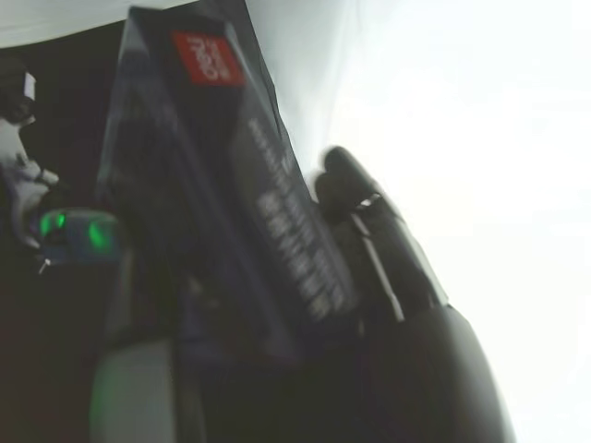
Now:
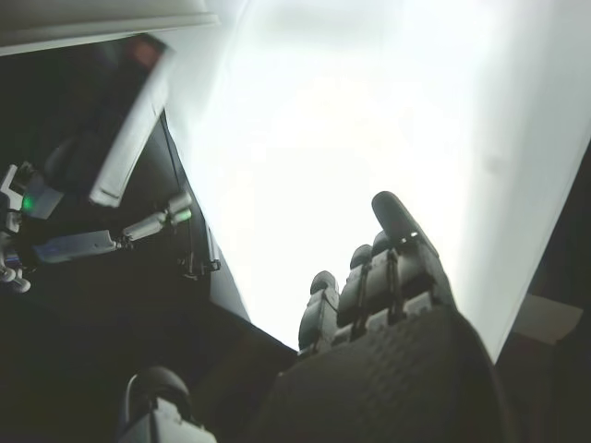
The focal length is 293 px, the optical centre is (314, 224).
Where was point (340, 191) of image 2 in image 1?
[545, 203]
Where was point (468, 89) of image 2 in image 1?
out of view
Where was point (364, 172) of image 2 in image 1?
out of view
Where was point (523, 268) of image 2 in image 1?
out of view
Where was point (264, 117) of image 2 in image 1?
[411, 86]
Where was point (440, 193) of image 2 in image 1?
out of view
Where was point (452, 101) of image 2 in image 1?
out of view
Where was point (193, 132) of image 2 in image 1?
[306, 119]
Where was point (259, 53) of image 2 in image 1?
out of view
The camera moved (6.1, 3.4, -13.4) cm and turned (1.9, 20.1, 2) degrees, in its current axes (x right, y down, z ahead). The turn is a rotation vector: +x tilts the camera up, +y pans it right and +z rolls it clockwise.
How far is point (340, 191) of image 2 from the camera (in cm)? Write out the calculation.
In image 1: (545, 203)
Lens distortion: too large to triangulate
Depth ≈ 41.8 cm
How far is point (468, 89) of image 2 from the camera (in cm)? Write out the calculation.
In image 1: out of view, so can't triangulate
Depth ≈ 27.6 cm
